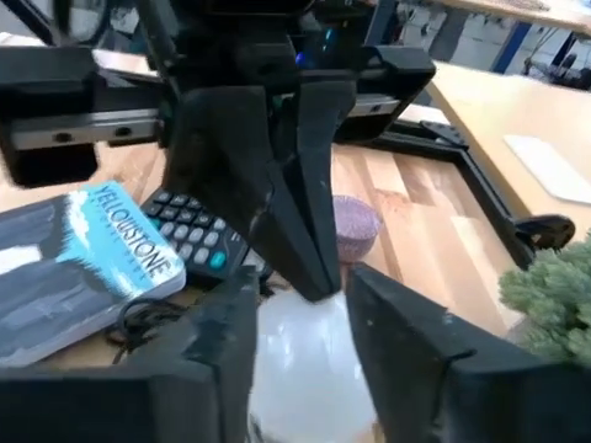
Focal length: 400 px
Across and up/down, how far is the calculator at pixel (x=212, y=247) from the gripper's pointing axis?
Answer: left: 54 mm, then down: 81 mm
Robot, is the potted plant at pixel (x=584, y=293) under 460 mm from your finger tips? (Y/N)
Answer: Y
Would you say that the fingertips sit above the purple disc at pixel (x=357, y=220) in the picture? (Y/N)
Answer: N
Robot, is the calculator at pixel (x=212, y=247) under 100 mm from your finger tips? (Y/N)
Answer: N
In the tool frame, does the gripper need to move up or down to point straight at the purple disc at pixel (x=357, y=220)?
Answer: down
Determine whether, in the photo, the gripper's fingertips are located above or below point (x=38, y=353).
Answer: above
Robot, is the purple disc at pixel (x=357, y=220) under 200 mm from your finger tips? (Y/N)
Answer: N
